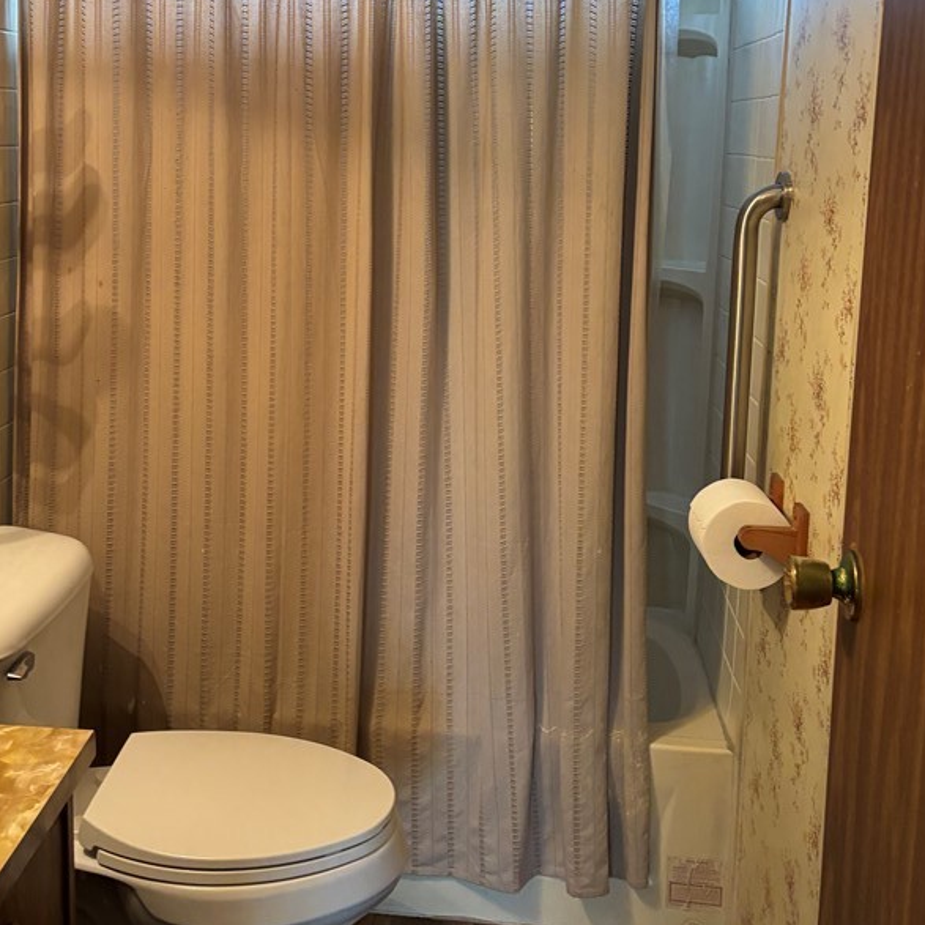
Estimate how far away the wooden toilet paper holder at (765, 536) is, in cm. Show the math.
Edges: (774, 474), (774, 561)
Real span ~ 12.8 cm
Apparent span = 561 - 474 = 87 px
Focal length ~ 1210 px
Distance = focal length * real span / apparent span = 1210 * 12.8 / 87 = 178.0 cm
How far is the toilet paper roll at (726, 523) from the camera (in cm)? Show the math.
Edges: (737, 479), (737, 590)
Real span ~ 16.5 cm
Apparent span = 590 - 479 = 111 px
Distance = focal length * real span / apparent span = 1210 * 16.5 / 111 = 179.9 cm
